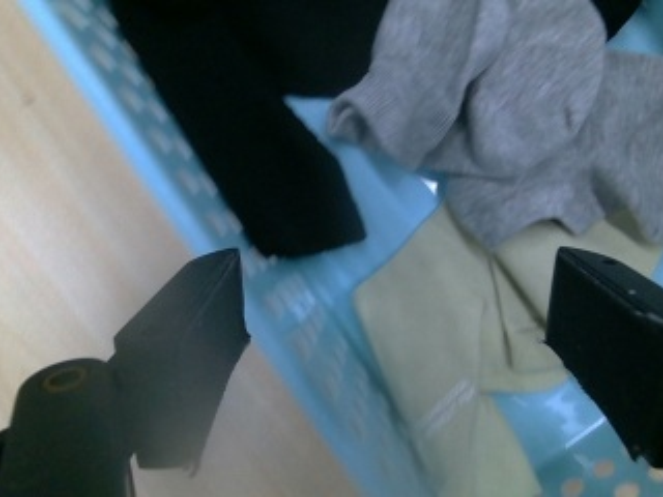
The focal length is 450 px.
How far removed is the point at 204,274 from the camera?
0.285 ft

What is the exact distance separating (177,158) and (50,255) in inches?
4.45

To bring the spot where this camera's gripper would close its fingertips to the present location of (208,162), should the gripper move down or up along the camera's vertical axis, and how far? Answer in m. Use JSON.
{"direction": "up", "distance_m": 0.036}

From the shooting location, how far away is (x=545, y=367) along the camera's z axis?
0.637ft

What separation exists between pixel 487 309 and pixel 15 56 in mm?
238

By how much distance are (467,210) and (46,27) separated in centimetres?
14.6

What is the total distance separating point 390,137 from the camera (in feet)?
0.576

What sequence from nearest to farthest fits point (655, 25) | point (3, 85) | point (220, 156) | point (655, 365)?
1. point (655, 365)
2. point (220, 156)
3. point (655, 25)
4. point (3, 85)

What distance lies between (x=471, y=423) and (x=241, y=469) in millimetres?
108

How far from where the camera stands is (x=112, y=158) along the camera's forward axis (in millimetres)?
207

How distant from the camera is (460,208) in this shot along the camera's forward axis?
17.8cm

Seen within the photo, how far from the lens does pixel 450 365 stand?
19.7 cm

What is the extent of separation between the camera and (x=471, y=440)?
0.650 feet

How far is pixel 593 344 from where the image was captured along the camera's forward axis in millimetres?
80

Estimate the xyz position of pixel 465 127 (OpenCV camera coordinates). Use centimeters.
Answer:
(5.4, -4.9, 17.9)

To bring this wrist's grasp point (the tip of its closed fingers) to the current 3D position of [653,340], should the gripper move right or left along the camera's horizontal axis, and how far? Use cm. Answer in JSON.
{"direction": "right", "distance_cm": 3.3}

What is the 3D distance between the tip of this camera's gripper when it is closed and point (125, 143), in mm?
78

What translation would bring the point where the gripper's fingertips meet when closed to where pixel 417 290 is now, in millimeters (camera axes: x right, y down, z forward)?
(23, 12, 86)

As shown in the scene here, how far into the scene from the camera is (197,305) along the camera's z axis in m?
0.076

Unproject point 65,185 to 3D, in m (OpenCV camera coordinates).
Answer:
(-0.120, -0.029, 0.209)

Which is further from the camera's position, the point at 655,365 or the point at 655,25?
the point at 655,25

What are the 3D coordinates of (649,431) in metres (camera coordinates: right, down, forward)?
(0.049, 0.028, 0.066)

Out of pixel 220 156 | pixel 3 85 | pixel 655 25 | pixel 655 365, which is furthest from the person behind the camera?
pixel 3 85

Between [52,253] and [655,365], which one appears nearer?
[655,365]

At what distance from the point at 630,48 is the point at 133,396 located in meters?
0.227

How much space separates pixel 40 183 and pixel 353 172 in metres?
0.142

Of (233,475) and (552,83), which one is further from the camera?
(233,475)
